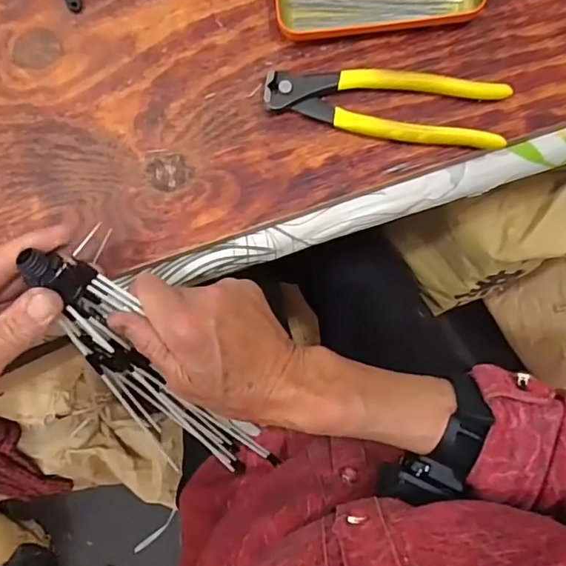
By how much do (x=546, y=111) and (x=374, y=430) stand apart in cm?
25.2

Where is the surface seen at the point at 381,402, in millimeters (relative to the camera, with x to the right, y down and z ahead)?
(61, 75, 331)

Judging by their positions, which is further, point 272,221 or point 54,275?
point 272,221

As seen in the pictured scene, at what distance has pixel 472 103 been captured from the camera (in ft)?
1.239

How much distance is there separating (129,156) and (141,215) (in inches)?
1.75

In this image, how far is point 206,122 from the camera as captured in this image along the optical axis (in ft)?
1.252

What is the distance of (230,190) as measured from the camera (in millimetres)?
374

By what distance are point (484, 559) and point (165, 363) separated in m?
0.200

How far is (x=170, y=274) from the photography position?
1.257 ft

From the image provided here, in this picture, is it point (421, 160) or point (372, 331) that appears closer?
point (421, 160)

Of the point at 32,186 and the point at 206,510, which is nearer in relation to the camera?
the point at 32,186

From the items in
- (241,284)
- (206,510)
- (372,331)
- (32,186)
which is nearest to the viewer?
(241,284)

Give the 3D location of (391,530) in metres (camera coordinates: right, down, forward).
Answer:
(0.053, 0.122, 0.260)

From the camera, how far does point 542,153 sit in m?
0.393

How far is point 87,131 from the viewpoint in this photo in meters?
0.386

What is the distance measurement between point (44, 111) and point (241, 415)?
26.4 cm

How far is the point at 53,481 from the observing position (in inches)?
34.78

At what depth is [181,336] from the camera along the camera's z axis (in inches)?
12.29

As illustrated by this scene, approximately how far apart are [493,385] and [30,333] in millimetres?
272

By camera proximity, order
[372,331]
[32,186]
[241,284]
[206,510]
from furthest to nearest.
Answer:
[372,331] > [206,510] > [32,186] > [241,284]

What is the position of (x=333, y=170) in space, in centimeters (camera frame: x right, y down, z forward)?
(3.6, -7.9, 37.2)

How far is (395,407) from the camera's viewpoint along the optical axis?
0.333 metres
